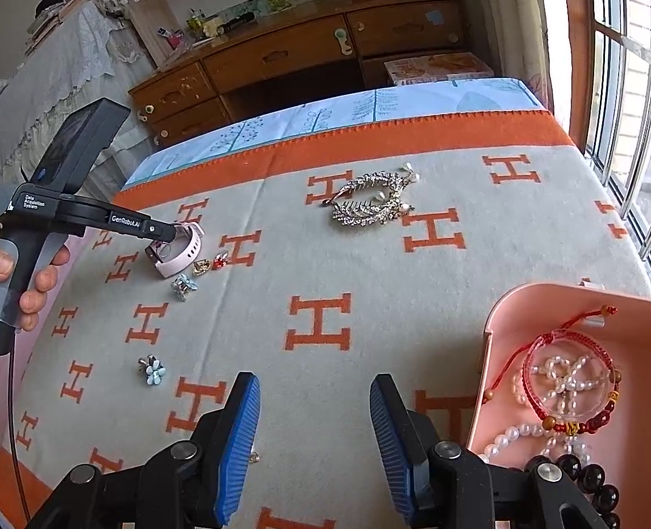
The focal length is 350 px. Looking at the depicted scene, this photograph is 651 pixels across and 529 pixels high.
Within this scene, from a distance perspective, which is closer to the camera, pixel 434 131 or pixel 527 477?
pixel 527 477

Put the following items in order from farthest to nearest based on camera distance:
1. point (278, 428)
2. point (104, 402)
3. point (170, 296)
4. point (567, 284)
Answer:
point (170, 296), point (104, 402), point (278, 428), point (567, 284)

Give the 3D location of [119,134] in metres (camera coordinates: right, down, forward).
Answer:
(-0.828, -0.553, 1.172)

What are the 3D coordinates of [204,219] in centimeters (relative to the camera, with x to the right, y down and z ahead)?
(-13.6, -5.3, 37.6)

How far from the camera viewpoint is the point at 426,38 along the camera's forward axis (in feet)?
2.84

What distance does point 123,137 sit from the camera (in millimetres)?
1190

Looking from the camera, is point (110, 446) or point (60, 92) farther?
point (60, 92)

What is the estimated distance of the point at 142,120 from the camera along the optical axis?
1.24 m

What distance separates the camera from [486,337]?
0.15m

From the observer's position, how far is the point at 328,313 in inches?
9.64

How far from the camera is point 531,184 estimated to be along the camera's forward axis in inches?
10.51

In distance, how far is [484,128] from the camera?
0.34 m

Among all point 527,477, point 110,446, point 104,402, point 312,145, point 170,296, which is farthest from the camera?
point 312,145

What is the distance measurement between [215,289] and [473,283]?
0.21 m

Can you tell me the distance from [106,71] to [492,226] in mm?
1522

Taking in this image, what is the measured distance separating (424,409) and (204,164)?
0.44 metres

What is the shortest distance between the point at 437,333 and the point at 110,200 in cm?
163.3

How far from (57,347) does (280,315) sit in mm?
313

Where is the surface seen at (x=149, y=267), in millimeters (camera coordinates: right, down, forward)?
(-195, -1, 355)

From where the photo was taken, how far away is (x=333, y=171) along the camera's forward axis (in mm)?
356

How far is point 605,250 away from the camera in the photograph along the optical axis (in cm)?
20.4

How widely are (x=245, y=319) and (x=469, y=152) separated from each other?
26.3 cm
